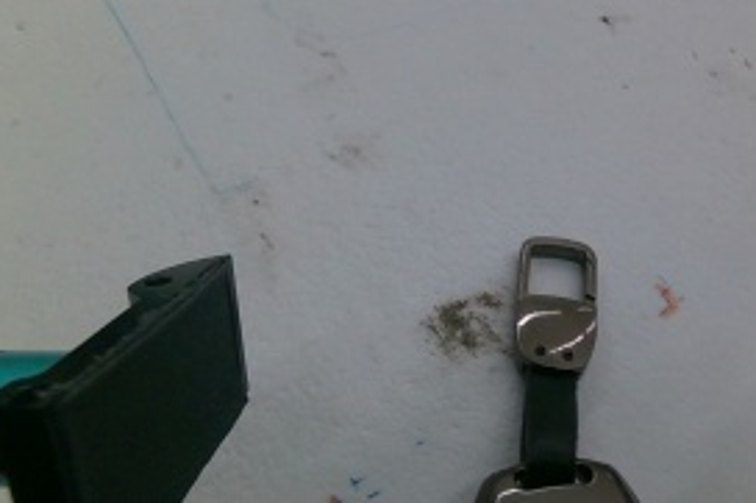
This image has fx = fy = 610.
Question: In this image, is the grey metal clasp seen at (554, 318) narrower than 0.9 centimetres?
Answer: no

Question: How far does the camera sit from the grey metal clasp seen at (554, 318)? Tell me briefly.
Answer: Around 15.2 centimetres.

